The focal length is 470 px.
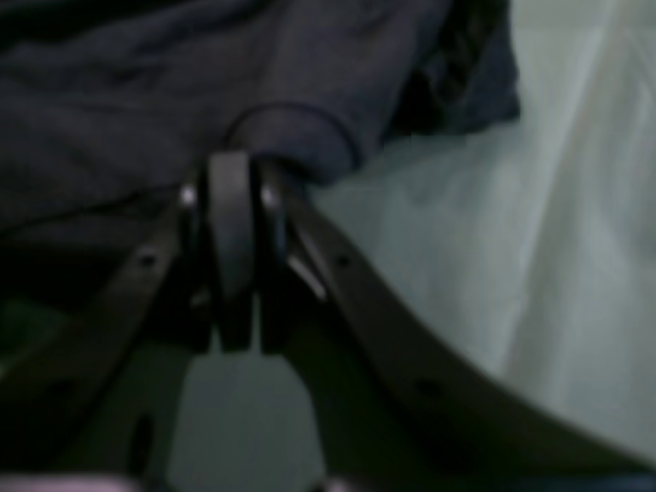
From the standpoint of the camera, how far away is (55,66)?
0.235 meters

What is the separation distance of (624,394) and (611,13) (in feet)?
0.751

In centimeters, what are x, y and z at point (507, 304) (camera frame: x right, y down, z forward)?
(8.8, 2.9, 25.6)

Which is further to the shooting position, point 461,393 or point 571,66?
point 571,66

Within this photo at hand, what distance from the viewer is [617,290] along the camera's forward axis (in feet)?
0.869

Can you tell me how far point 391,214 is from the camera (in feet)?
0.863

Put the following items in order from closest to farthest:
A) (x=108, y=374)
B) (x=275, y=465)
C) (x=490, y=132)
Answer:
(x=108, y=374), (x=275, y=465), (x=490, y=132)

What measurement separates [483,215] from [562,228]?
0.134 feet

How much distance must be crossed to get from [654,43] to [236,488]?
13.72 inches

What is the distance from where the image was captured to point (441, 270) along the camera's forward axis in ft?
0.846

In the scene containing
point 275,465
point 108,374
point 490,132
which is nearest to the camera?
point 108,374

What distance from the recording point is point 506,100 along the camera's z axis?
0.275m

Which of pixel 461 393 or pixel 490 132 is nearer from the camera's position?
pixel 461 393

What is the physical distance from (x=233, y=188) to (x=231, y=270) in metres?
0.018

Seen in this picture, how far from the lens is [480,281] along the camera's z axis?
10.17 inches

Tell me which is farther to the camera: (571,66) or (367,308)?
(571,66)

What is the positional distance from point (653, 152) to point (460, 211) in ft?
0.380

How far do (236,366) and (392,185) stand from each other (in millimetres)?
129

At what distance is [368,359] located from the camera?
64 mm

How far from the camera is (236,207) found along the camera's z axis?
98mm

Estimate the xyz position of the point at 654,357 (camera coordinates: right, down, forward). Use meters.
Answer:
(0.155, 0.053, 0.257)

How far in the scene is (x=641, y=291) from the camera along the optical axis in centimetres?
26.7

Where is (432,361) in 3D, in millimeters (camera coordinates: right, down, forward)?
(13, 15, 65)
